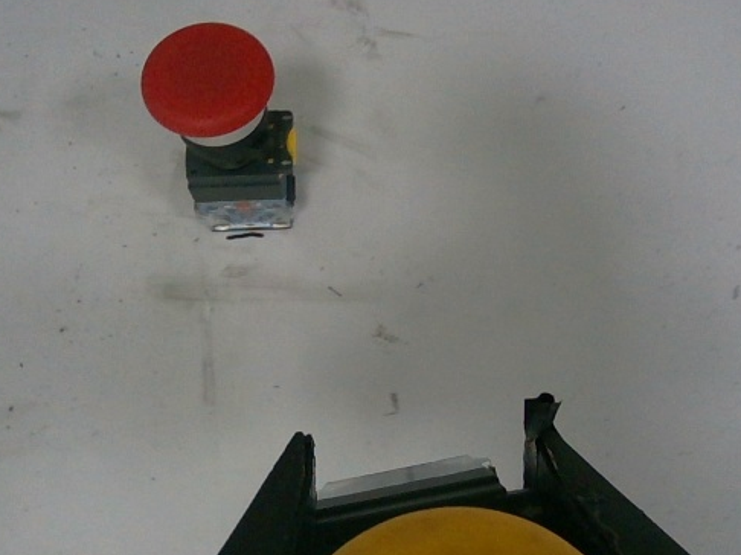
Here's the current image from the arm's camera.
Operator: Checking: how far is the red-capped button at (209,75) from my camera right now? No need to be exact. Reply in plain English.
Robot: In camera coordinates, the red-capped button at (209,75) has a depth of 7 inches.
Operator: How about the red-capped button at (209,75), does it exceed 3 inches across?
Robot: no
